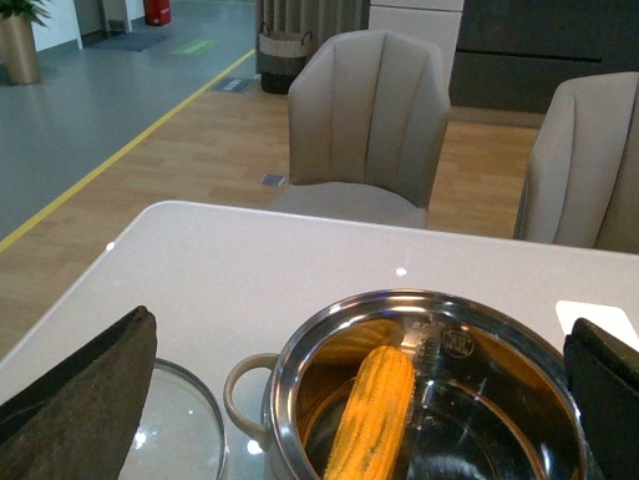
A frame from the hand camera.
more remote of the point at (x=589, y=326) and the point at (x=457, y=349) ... The point at (x=457, y=349).
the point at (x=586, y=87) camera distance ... 1101 millimetres.
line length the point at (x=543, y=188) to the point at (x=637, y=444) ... 1104 millimetres.
